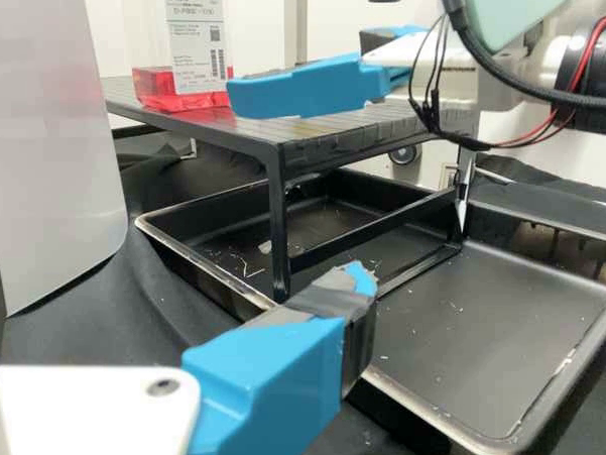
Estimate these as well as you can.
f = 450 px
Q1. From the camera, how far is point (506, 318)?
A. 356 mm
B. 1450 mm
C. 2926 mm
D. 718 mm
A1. A.

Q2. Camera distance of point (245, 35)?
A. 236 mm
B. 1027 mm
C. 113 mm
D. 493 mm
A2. B.

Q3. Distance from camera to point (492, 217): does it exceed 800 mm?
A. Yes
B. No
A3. B.

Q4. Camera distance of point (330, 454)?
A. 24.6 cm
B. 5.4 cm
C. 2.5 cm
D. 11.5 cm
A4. A.

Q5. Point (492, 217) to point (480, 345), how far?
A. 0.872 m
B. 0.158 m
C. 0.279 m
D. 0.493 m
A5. B.

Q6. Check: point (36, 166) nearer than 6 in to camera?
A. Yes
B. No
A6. B.

